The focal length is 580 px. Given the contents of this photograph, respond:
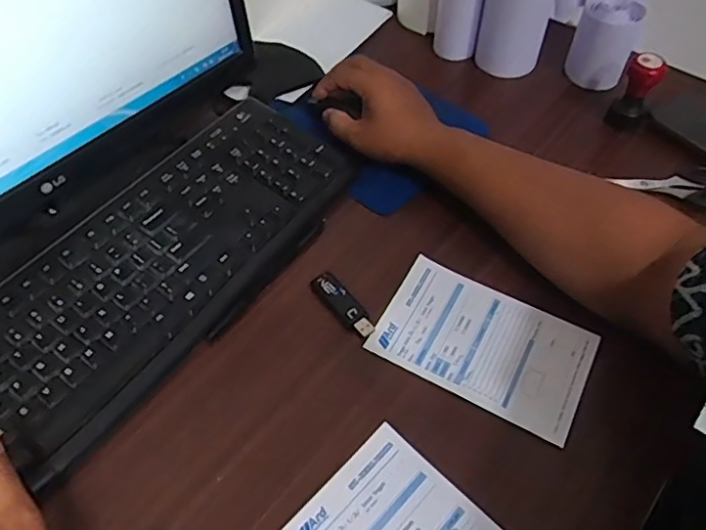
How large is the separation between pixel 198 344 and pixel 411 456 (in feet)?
0.611

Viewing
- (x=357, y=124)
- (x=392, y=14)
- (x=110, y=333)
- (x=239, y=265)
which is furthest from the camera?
(x=392, y=14)

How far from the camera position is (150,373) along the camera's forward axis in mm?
440

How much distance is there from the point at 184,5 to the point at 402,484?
0.413 m

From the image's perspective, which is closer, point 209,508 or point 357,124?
point 209,508

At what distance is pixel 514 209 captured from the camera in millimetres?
491

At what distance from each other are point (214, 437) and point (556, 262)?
0.999ft

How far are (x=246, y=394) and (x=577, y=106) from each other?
48.3 cm

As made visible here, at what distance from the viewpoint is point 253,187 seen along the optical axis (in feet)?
1.768

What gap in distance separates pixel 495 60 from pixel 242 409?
41.06 inches

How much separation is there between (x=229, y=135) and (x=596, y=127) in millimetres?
400

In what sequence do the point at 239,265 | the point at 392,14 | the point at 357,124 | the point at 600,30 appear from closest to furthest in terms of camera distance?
the point at 239,265 < the point at 357,124 < the point at 600,30 < the point at 392,14

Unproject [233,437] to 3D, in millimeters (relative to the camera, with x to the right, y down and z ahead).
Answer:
(-87, 126, 421)

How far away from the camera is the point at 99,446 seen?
41.0 cm

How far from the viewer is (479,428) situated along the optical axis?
1.411ft

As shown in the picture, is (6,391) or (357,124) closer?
(6,391)

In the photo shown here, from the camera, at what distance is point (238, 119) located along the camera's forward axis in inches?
23.16

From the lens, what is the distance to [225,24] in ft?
1.682

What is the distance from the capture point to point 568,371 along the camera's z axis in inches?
17.99

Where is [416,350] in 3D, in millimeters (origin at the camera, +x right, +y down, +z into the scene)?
(51, 69, 465)

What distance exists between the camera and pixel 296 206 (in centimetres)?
53.1

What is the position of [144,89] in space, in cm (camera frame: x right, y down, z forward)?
(-17.4, -14.7, 48.2)

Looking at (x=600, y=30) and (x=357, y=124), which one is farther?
(x=600, y=30)
